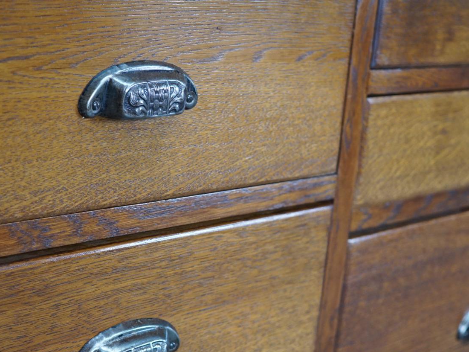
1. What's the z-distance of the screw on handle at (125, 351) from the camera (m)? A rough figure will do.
0.70 m
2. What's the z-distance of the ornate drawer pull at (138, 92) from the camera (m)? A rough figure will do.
0.65 m
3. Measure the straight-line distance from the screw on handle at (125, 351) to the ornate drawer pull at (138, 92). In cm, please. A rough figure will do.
17 cm
